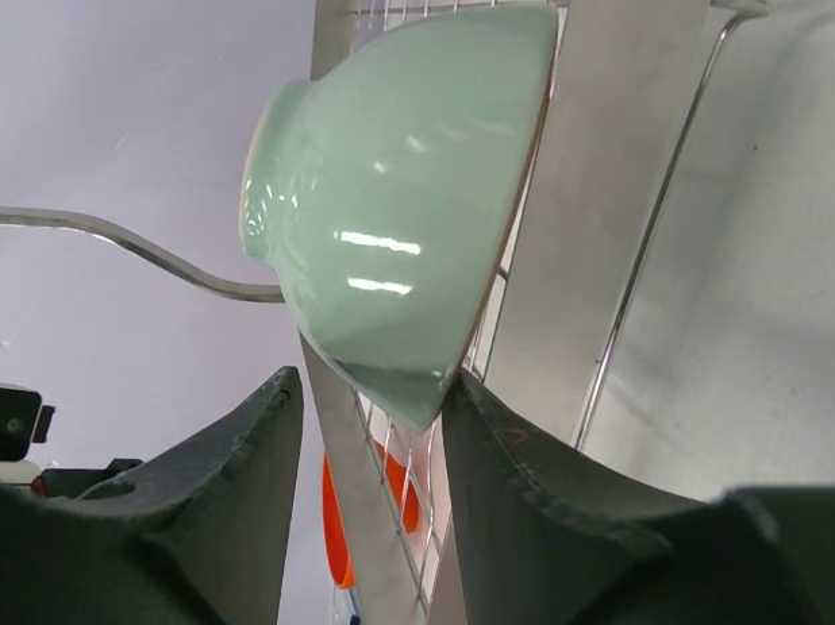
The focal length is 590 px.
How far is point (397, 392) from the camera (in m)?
0.130
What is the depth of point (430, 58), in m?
0.122
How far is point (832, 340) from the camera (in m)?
0.134
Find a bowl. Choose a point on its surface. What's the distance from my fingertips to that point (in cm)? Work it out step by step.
Where the fingertips would meet: at (373, 376), depth ≈ 14.9 cm
Bowl: at (395, 142), depth ≈ 11.9 cm
Ahead = object depth - fingertip depth = 11.9 - 14.9 = -3.0 cm
Right of the fingertips ≈ 0.5 cm
Down from the fingertips ≈ -5.1 cm
Straight-line distance = √(ahead² + right² + down²) = √((-3.0)² + 0.5² + (-5.1)²) = 5.9 cm
